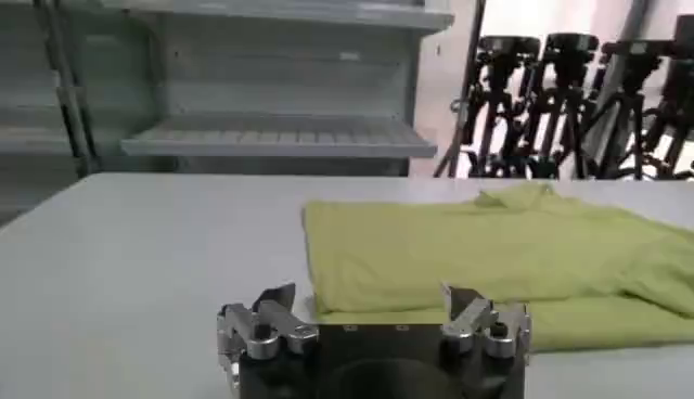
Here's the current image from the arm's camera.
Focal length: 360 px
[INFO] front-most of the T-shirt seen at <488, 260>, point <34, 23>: the T-shirt seen at <488, 260>
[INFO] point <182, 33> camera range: 1.201 m
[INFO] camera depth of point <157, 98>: 1.247 m
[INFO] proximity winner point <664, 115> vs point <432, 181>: point <432, 181>
